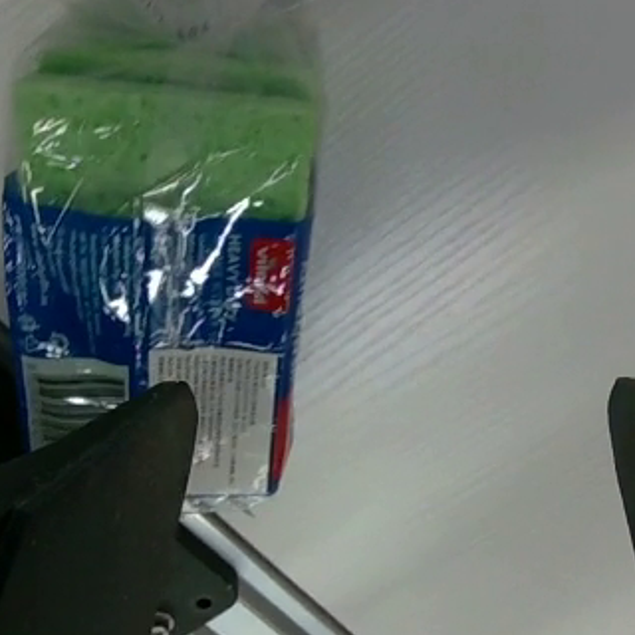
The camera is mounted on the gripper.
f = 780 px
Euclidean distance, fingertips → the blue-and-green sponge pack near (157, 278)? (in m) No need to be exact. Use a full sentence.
The blue-and-green sponge pack near (157, 278) sits 0.08 m from the gripper's fingertips.
